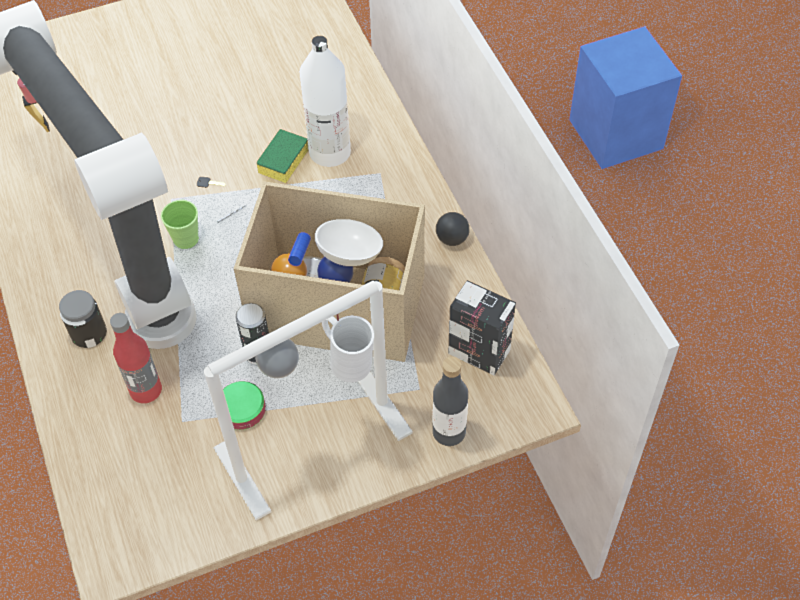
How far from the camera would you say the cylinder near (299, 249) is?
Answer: About 2.10 m
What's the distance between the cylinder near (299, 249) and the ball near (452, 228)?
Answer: About 0.33 m
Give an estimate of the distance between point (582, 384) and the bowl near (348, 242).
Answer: About 0.62 m
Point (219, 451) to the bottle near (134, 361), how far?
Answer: About 0.22 m
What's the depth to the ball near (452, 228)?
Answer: About 2.27 m
